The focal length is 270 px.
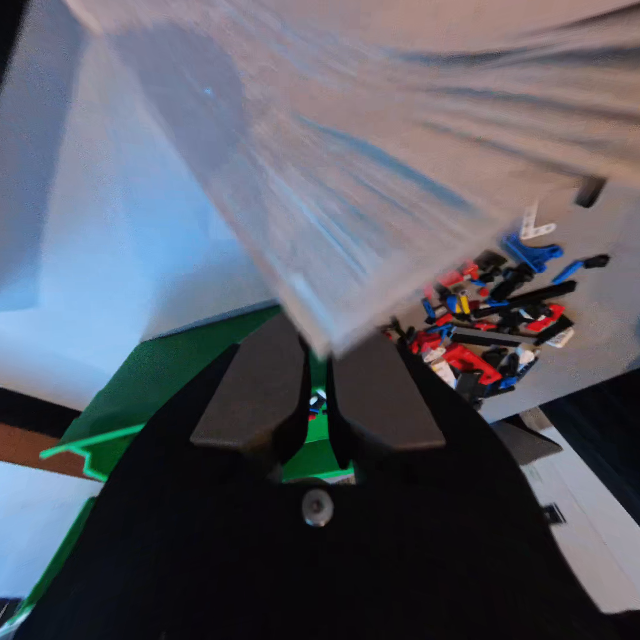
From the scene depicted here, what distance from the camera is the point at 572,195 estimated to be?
7.48 inches

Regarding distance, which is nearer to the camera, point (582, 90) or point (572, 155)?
point (582, 90)

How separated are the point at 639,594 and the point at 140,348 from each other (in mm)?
3218

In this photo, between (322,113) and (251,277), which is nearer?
(322,113)

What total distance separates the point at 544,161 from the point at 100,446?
37.3 centimetres

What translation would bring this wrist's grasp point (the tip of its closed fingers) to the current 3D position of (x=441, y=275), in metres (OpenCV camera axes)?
(0.100, -0.022, 0.068)

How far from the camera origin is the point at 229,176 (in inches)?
6.48

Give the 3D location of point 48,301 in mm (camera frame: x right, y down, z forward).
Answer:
(-220, -15, 217)

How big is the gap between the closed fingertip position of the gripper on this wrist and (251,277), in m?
0.085

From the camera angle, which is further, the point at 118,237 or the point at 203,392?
the point at 118,237

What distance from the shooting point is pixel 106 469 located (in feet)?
0.678

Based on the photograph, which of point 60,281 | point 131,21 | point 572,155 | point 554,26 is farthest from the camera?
point 60,281

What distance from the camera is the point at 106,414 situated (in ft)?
0.595

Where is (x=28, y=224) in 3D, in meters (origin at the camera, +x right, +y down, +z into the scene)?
(-0.191, -0.063, 0.176)

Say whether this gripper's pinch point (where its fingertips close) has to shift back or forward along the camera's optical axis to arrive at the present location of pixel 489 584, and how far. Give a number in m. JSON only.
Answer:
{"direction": "back", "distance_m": 0.111}

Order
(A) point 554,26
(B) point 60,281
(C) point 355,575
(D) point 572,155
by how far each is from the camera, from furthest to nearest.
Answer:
(B) point 60,281 → (D) point 572,155 → (A) point 554,26 → (C) point 355,575

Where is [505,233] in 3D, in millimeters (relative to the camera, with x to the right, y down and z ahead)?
(141, -66, 204)

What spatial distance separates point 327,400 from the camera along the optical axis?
78 millimetres

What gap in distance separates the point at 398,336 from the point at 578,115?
0.194 meters

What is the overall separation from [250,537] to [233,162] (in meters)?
0.178

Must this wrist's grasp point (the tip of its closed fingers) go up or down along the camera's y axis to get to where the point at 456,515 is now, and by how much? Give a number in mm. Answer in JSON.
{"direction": "down", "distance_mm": 51}

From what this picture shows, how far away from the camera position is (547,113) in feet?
0.521

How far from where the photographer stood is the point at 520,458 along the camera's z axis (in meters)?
0.563

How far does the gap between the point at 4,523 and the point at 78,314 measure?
0.427 m

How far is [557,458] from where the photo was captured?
2301mm

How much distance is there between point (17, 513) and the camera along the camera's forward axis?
1.194 ft

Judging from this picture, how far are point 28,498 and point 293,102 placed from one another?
514 mm
